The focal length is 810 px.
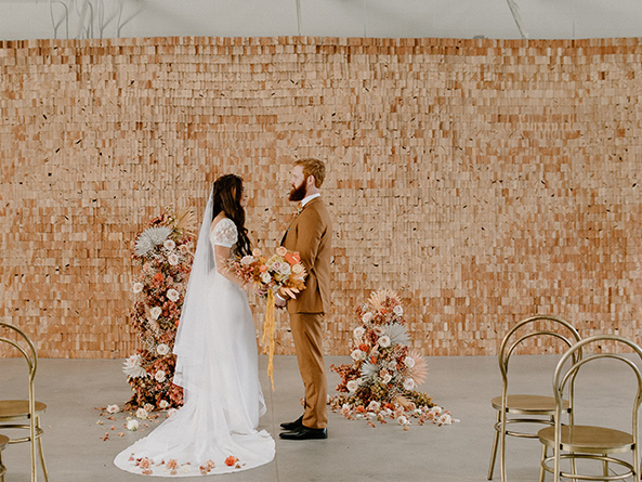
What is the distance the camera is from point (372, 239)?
385 inches

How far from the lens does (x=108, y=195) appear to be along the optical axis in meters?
9.57

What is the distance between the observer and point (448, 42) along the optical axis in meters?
9.97

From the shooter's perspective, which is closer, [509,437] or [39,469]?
[39,469]

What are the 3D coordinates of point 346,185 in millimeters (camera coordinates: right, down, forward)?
(306, -661, 9759)

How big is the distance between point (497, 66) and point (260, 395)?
19.4 ft

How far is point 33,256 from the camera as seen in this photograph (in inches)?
374

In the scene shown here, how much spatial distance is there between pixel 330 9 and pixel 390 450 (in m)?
6.69

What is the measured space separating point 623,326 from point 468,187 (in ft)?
8.23

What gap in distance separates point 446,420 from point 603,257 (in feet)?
15.0

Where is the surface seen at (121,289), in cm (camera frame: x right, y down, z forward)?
(-238, 58, 956)

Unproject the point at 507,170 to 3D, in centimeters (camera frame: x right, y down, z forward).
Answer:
(224, -85, 999)

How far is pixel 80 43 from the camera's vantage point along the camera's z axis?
9.60m

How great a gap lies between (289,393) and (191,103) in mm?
3960

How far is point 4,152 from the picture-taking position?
952 centimetres

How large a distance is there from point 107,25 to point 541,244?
6125mm

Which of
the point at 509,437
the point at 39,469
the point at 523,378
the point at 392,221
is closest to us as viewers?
the point at 39,469

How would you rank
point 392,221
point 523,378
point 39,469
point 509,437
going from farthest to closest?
point 392,221 → point 523,378 → point 509,437 → point 39,469

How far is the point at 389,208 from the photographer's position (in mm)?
9823

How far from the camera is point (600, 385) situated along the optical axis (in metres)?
8.02

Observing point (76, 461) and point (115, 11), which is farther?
point (115, 11)

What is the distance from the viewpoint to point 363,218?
385 inches
